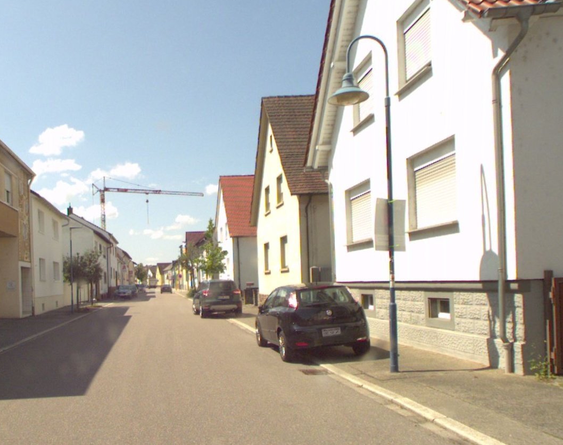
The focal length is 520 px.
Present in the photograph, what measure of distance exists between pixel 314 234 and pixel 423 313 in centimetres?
940

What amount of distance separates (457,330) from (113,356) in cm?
650

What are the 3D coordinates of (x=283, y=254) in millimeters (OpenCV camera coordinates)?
(-146, 1382, 23300)

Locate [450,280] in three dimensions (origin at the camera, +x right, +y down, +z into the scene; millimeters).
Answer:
(2820, 1066, 10297)

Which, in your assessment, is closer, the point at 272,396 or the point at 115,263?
the point at 272,396

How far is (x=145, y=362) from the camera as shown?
946 centimetres

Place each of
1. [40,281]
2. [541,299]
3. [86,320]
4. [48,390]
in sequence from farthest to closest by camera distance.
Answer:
[40,281], [86,320], [541,299], [48,390]

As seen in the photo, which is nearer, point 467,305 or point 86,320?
point 467,305

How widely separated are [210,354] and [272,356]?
1302 millimetres

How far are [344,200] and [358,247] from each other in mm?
1609

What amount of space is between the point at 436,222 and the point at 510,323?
2.72 metres

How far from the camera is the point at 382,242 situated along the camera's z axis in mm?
9134

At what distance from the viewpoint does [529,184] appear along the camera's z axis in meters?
8.73

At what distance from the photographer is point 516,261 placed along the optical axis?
857 centimetres

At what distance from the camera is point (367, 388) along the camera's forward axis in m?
7.80

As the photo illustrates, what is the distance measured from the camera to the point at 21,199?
23.8 metres

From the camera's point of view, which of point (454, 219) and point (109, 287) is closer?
point (454, 219)

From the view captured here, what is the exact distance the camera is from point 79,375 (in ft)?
26.2

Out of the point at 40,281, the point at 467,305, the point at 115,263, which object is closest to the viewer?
the point at 467,305

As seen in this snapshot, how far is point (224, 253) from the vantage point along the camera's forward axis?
36782 mm

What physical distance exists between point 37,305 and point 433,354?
2191 cm

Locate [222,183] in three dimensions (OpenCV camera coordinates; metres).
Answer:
(-4.99, -3.06, 41.96)

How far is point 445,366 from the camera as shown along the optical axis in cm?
917
